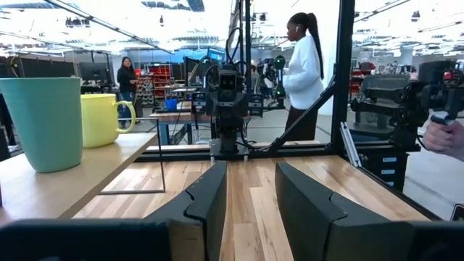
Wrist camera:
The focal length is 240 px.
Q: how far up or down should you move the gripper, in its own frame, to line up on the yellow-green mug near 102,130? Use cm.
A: The up/down offset of the yellow-green mug near 102,130 from the tool axis, in gripper coordinates, is 8.3cm down.
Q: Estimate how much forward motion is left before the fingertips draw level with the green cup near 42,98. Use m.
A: The remaining forward travel before the fingers are even with the green cup near 42,98 is 0.177m.
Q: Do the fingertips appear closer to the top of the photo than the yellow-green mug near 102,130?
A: No.
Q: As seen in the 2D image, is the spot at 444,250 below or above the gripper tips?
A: In the 2D image, the spot at 444,250 is below the gripper tips.
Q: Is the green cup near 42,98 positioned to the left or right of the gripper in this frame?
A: The lateral correction needed for the green cup near 42,98 is to the left.
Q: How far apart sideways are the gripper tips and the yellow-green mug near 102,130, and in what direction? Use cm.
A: The lateral offset of the yellow-green mug near 102,130 from the gripper fingertips is 24.4cm left.
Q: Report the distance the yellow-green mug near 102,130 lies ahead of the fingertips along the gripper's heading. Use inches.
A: For the fingertips to be even with the yellow-green mug near 102,130, the arm must advance 11.5in.
